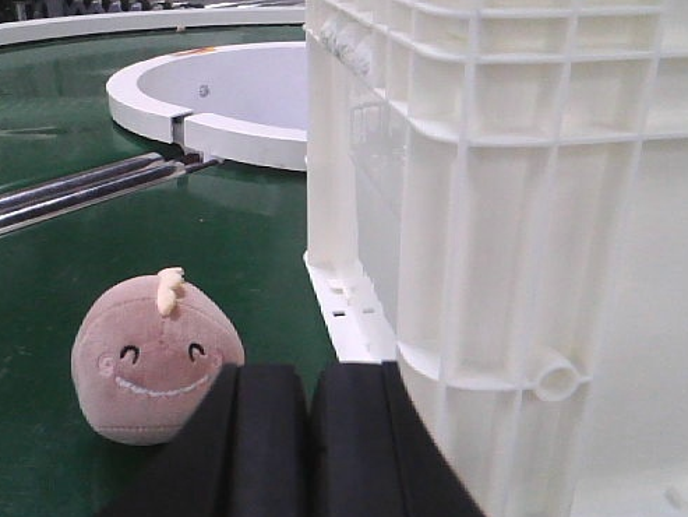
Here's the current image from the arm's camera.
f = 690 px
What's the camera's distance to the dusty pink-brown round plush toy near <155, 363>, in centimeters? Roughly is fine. It's 30 centimeters away.
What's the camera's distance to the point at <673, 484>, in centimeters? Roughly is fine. It's 30 centimeters away.
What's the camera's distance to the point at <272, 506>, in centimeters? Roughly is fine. It's 8 centimeters away.
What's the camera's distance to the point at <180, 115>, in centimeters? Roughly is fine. It's 75 centimeters away.
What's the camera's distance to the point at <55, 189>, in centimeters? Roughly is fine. It's 65 centimeters away.
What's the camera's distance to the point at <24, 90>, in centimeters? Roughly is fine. It's 105 centimeters away.
